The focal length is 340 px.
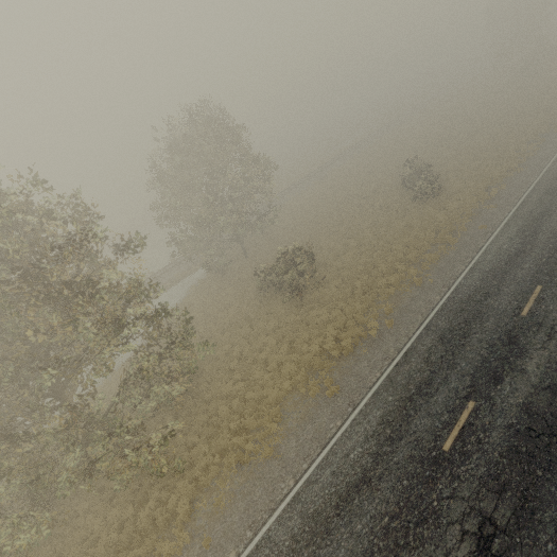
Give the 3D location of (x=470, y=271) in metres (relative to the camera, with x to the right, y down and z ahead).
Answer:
(10.67, -0.40, 18.71)

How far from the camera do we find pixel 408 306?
1855 cm

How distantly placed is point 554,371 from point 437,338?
172 inches

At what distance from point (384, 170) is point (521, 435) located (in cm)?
3346

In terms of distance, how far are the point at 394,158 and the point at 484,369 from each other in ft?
113

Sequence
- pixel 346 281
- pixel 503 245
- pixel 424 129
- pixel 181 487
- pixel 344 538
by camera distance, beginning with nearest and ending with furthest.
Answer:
pixel 344 538 → pixel 181 487 → pixel 503 245 → pixel 346 281 → pixel 424 129

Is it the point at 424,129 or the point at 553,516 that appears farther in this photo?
the point at 424,129

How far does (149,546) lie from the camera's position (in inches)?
495

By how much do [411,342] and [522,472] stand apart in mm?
6788

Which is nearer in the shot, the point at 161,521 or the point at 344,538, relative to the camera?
the point at 344,538

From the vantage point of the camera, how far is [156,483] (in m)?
15.1

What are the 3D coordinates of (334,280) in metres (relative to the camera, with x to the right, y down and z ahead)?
(3.83, 0.16, 22.94)

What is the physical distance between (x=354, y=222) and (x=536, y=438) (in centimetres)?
2179

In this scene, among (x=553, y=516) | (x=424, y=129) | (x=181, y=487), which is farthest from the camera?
(x=424, y=129)

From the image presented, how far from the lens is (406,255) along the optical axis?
22.8 m

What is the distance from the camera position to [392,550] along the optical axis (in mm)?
9582

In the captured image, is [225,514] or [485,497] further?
[225,514]

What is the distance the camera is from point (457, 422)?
11881 millimetres

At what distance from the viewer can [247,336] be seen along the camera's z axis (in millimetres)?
22243

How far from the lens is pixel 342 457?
12566 mm

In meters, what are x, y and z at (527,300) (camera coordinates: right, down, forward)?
(11.32, 1.02, 15.24)
